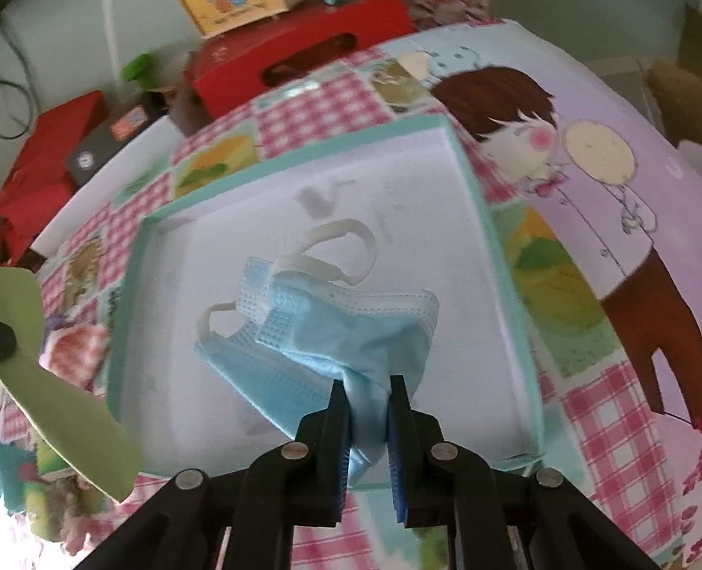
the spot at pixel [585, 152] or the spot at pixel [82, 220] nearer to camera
The spot at pixel [585, 152].
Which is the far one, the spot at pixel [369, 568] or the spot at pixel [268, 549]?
The spot at pixel [369, 568].
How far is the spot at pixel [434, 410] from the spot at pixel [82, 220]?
61.0 cm.
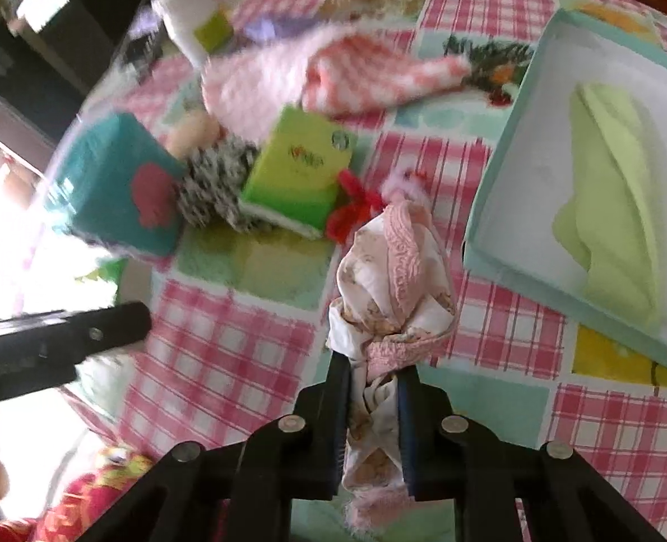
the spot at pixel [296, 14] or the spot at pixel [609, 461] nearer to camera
The spot at pixel [609, 461].
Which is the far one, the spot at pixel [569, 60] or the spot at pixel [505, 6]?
The spot at pixel [505, 6].
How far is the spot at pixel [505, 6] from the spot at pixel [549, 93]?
13.3 cm.
